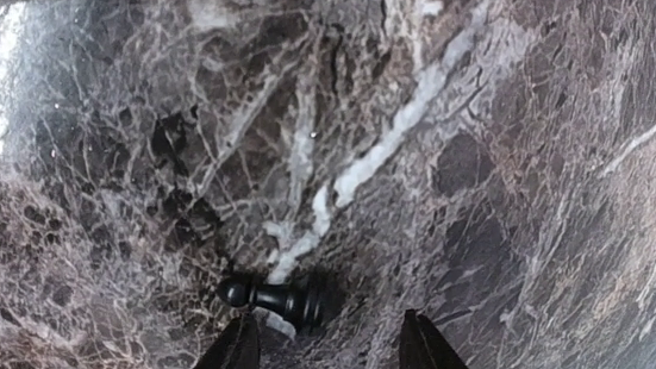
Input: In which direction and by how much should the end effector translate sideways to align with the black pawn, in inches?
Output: 0.2 left
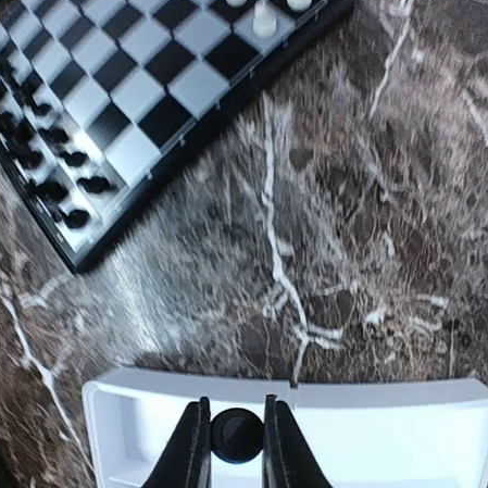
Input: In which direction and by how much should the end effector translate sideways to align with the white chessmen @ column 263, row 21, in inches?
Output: 0.7 right
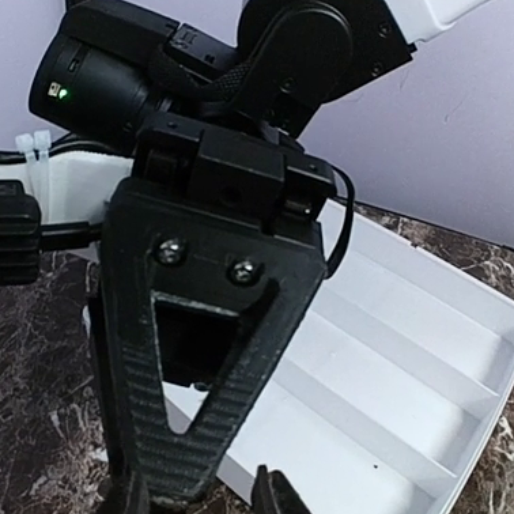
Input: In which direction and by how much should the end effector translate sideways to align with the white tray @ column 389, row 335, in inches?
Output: 5.9 right
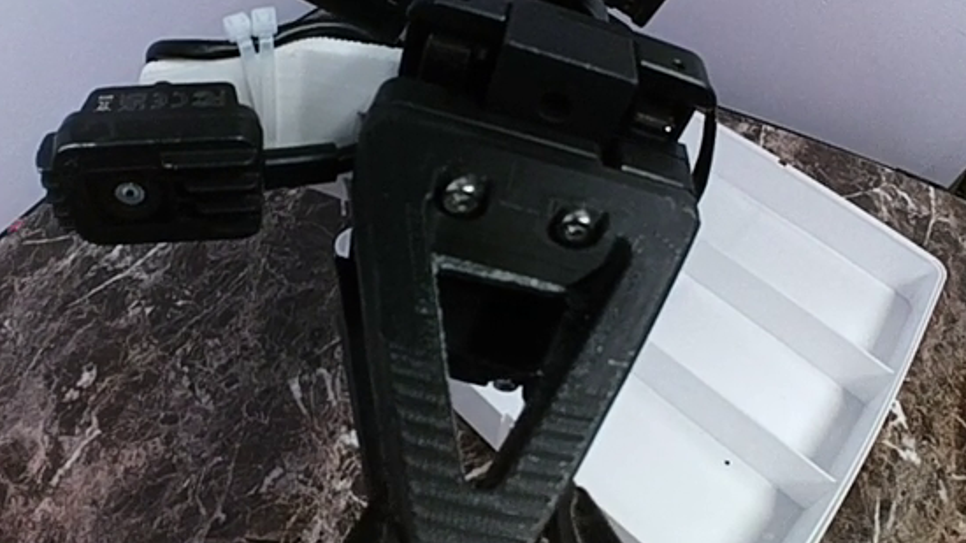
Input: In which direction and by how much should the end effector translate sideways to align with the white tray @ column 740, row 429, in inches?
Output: 5.0 right
